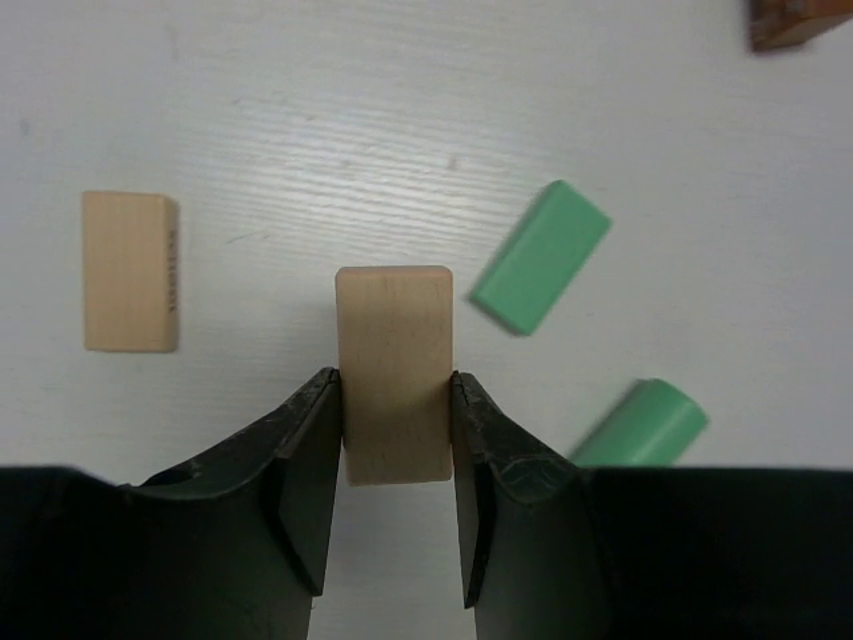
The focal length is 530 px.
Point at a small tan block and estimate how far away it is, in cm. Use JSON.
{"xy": [128, 227], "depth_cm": 19.3}
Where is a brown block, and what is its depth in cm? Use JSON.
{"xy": [783, 23], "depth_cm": 21.2}
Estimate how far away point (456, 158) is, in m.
0.220
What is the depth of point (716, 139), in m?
0.235
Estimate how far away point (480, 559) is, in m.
0.084
